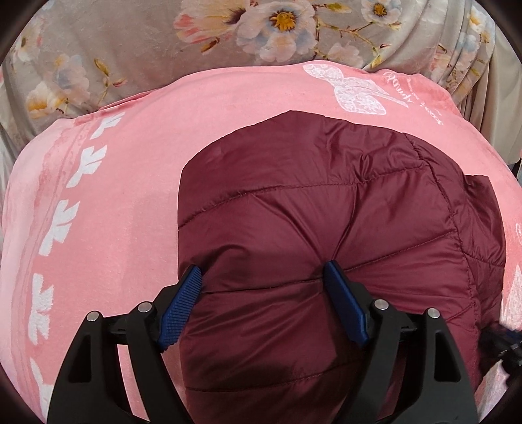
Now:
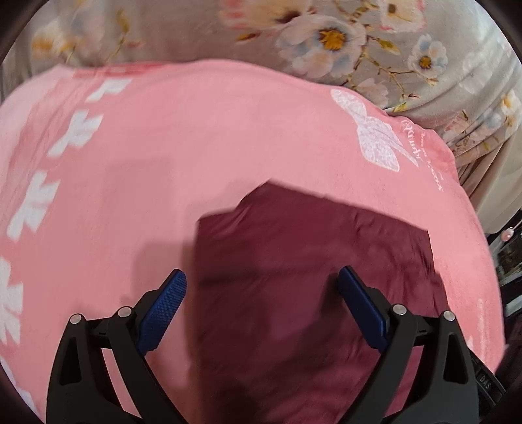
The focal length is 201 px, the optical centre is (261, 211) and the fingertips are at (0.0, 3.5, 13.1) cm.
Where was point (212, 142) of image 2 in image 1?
[197, 135]
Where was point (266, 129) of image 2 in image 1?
[241, 113]
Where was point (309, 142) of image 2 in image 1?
[283, 111]
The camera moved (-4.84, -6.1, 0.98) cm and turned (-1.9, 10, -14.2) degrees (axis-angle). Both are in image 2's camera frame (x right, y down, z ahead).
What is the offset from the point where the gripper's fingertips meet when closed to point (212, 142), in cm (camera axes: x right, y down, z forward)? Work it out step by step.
Same point in image 1: (197, 135)
Lens distortion: too large to triangulate
Estimated depth: about 25.6 cm
Right of the camera: about -6.5 cm
Down from the camera: about -9.5 cm
From the fingertips = (right, down, depth) - fingertips = (-6.5, -9.5, 25.6) - (0.0, 3.5, 13.1) = (-6.5, -13.0, 12.5) cm
Between the fingers? no
